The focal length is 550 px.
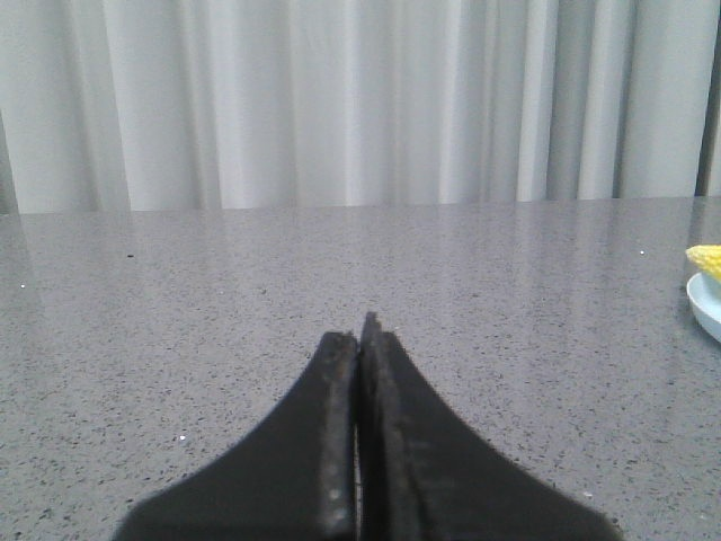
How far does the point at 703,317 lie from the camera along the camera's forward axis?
0.361 meters

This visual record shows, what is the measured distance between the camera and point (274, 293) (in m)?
0.463

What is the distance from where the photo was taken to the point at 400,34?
720 millimetres

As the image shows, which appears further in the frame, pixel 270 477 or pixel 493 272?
pixel 493 272

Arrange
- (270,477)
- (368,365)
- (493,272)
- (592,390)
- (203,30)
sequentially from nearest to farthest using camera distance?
(270,477), (368,365), (592,390), (493,272), (203,30)

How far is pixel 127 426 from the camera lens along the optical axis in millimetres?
292

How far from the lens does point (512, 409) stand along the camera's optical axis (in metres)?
0.297

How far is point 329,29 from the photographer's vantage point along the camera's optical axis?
2.328ft

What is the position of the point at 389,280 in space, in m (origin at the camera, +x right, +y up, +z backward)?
(0.024, -0.030, -0.482)

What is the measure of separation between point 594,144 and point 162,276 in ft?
1.905

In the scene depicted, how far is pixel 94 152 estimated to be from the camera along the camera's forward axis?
770 mm

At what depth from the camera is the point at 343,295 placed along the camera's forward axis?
17.81 inches

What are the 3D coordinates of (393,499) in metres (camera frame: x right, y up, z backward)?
(0.004, -0.033, -0.071)

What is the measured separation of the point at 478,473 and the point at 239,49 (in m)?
0.714

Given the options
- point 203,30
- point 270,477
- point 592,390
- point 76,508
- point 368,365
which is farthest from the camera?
point 203,30

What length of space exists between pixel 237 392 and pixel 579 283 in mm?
299

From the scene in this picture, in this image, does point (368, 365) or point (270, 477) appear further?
point (368, 365)

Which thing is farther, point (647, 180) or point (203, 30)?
point (647, 180)

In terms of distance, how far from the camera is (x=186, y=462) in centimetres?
26.3

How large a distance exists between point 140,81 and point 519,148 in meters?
0.512

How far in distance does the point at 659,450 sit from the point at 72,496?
0.880ft

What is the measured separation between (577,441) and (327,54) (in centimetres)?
58.3

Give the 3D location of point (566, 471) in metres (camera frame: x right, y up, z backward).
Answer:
(0.092, -0.102, -0.251)
